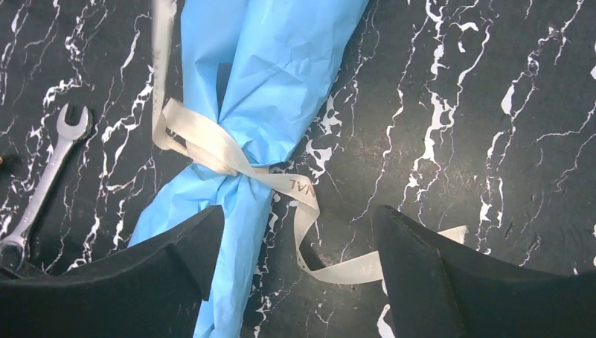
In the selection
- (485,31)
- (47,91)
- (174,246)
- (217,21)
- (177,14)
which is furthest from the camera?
(47,91)

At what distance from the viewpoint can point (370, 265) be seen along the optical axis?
0.300 meters

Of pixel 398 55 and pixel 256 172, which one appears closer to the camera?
pixel 256 172

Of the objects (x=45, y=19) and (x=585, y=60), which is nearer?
(x=585, y=60)

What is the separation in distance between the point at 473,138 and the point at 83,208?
1.422ft

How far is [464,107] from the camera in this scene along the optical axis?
0.291 m

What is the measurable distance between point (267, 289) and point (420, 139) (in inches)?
8.20

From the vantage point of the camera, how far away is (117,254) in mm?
89

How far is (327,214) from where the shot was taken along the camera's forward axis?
314 mm

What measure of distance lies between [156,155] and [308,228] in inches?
7.60

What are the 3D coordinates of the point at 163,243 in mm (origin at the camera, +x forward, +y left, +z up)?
(97, 40, -22)

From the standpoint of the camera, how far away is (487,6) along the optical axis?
0.292 meters

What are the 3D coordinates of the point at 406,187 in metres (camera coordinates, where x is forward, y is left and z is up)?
(0.298, -0.101, -0.018)

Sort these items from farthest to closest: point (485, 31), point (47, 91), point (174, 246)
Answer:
point (47, 91)
point (485, 31)
point (174, 246)

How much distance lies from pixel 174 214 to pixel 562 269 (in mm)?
324

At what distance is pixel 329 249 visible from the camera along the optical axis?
310 mm

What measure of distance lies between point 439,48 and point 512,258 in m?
0.199

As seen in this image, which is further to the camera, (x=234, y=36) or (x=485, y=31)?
(x=485, y=31)

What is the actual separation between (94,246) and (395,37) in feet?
1.324

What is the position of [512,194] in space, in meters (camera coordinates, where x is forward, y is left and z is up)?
(0.275, -0.186, -0.022)

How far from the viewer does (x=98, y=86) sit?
0.395 m

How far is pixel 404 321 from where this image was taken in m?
0.108

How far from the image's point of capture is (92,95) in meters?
0.396
